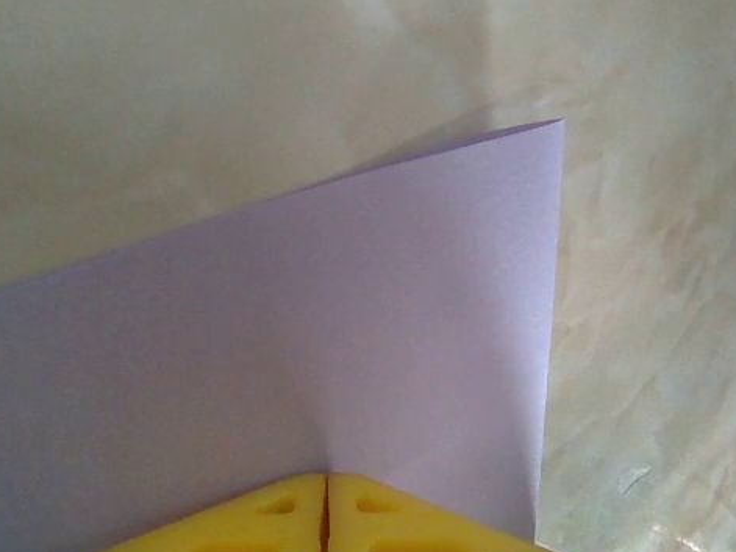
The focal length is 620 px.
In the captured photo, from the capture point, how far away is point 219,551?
2.77 inches

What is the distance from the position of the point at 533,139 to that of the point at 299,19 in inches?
1.85

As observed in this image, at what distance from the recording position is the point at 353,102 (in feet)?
0.25

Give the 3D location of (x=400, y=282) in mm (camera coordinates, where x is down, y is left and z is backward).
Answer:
(1, -5, -91)

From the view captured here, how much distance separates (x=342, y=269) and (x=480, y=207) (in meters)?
0.03

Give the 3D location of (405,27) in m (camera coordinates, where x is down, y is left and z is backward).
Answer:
(-0.031, -0.005, -0.078)

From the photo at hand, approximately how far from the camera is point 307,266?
79mm

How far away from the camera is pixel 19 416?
61 millimetres

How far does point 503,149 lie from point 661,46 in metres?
0.04

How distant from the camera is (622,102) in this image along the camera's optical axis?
114 millimetres

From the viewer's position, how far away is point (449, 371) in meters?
0.10

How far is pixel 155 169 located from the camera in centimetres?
6.3

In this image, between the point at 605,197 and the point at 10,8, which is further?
the point at 605,197

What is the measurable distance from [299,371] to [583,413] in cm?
8.2

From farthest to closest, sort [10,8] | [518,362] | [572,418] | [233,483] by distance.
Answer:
[572,418] > [518,362] > [233,483] > [10,8]

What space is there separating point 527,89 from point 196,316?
61 mm

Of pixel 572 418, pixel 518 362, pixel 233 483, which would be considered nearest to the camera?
pixel 233 483

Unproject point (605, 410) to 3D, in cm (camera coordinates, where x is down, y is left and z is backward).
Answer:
(3.1, -5.5, -14.6)

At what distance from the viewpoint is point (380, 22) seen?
0.08 m

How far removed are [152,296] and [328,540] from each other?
0.04 m

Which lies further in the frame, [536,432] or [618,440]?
[618,440]

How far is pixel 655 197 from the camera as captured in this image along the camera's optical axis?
132 mm
